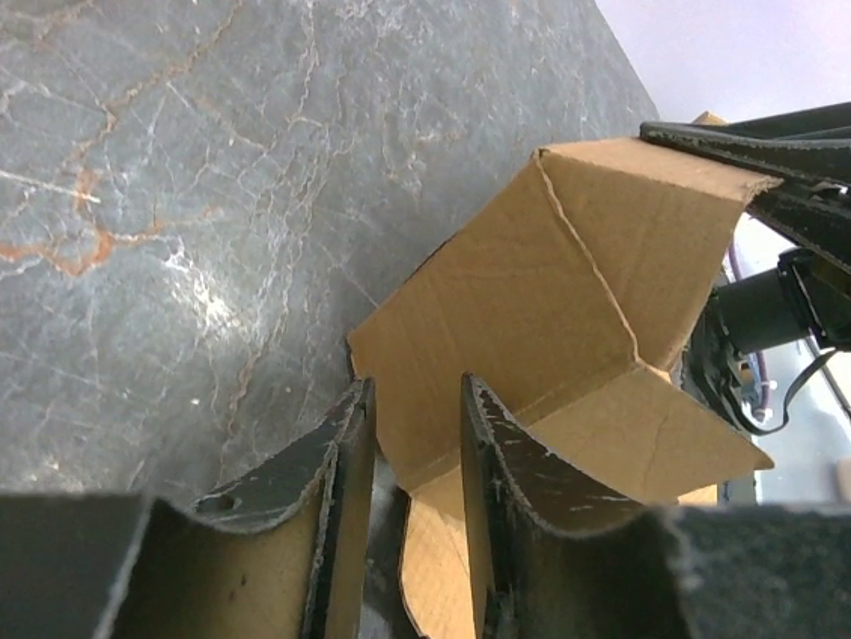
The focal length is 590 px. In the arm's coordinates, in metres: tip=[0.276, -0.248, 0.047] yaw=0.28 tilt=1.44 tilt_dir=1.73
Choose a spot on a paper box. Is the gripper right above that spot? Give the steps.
Paper box: pixel (568, 294)
Going straight down, the gripper lands at: (318, 433)
Offset right in the image ≈ 0.009 m
Offset up in the image ≈ 0.013 m
Image right, in the arm's axes = (cos(yaw), sin(yaw)) = (cos(0.28), sin(0.28)) = (0.961, 0.276)
Image up, in the arm's axes = (-sin(yaw), cos(yaw)) = (-0.276, 0.961)
Move = offset right * image right + offset up * image up = 0.009 * (0.961, 0.276) + 0.013 * (-0.276, 0.961) = (0.005, 0.015) m
New position = tip + move = (0.276, -0.248) + (0.005, 0.015) = (0.281, -0.233) m
Length of the move = sqrt(0.005^2 + 0.015^2) = 0.016 m
Lined up (within 0.02 m)? 0.016 < 0.02, so yes
